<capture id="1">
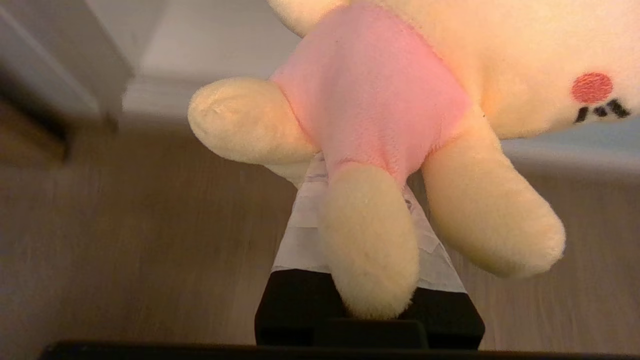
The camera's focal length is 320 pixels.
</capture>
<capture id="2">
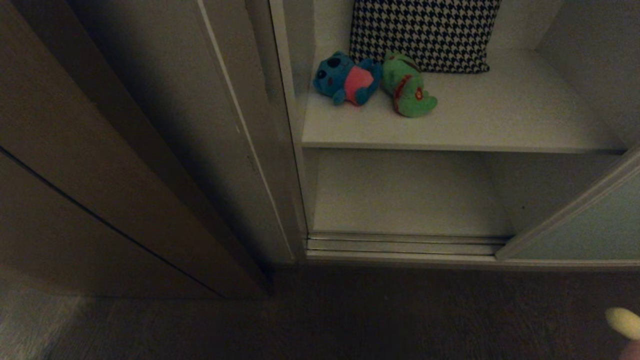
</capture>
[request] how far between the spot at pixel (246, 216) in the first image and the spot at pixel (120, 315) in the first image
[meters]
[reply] 0.31 meters
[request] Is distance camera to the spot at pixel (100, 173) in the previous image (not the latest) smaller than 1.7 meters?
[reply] yes
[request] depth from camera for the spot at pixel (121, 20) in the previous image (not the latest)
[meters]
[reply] 0.67 meters
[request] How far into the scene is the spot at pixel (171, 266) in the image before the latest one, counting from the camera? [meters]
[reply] 0.67 meters
